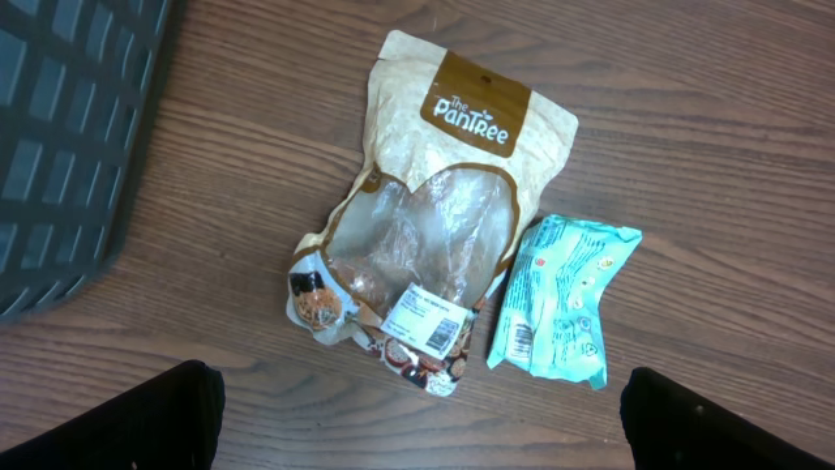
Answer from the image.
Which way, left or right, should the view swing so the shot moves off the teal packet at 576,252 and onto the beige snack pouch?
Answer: left
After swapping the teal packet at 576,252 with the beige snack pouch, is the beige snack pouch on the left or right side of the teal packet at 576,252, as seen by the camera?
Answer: right
